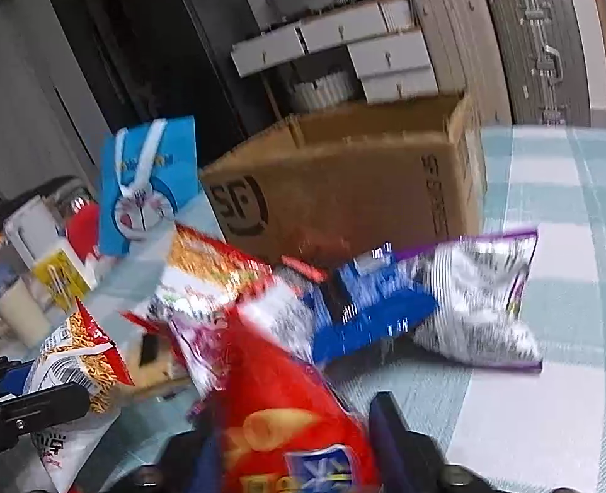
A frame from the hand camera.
Question: How far does the point at (35, 116) lie from the point of view of this shot?
Answer: About 2.8 m.

Question: If you measured straight from the point at (475, 289) to the point at (574, 64) with a ruler, what would you get?
Answer: About 1.7 m.

Question: Need to know if the point at (394, 38) is further from the camera than the red snack bag at (282, 427). Yes or no?
Answer: Yes.

Question: From this vantage point, how far off is the point at (475, 289)?
Answer: About 0.2 m.

Question: How far off is the point at (255, 77) from the red snack bag at (282, 427)?
Answer: About 2.5 m.

